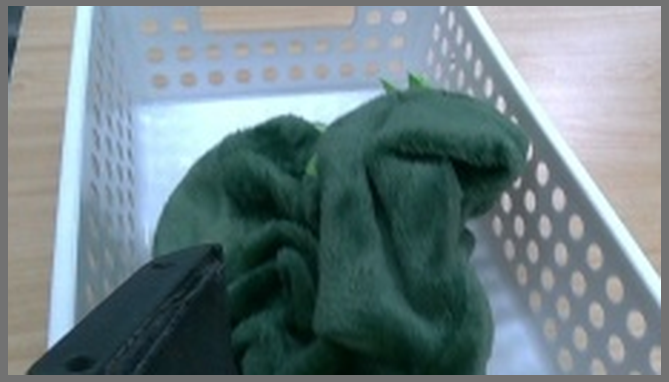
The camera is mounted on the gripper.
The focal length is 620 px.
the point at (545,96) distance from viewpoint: 373mm
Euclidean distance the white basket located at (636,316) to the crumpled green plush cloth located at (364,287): 91mm
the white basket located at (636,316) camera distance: 188mm
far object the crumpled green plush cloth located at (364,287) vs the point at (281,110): the point at (281,110)
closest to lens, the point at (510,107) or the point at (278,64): the point at (510,107)
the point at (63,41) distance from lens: 386mm
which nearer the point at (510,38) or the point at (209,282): the point at (209,282)
